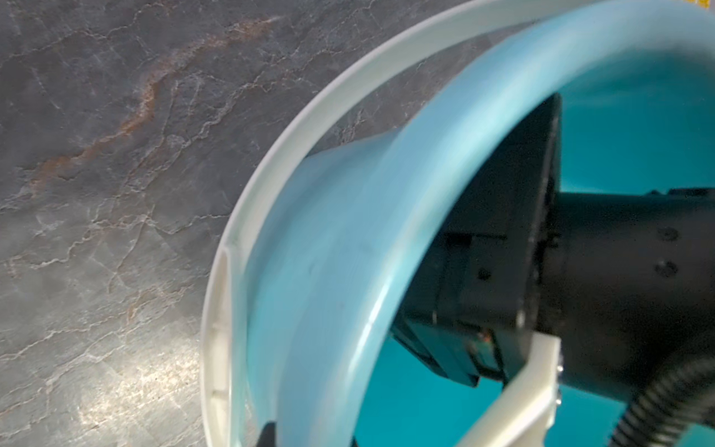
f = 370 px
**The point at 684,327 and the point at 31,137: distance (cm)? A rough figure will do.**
27

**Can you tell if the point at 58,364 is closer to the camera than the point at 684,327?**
no

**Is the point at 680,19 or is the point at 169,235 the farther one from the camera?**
point at 169,235

